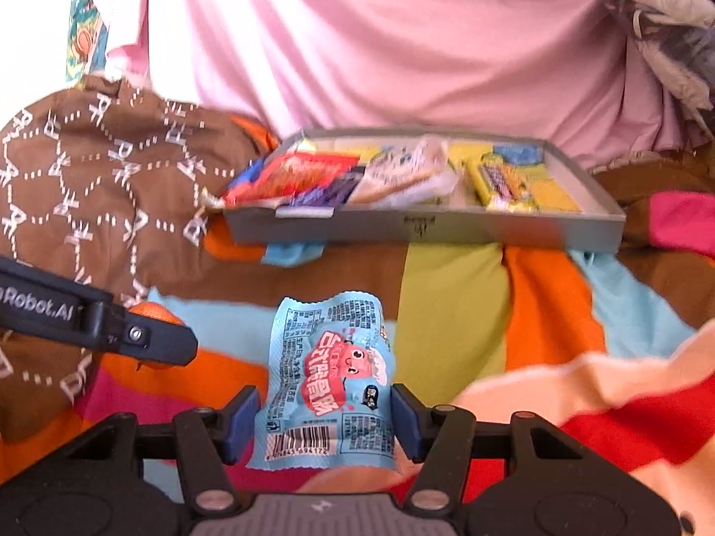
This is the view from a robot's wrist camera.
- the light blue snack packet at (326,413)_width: 4.8 centimeters
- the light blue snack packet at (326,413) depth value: 12.6 centimeters
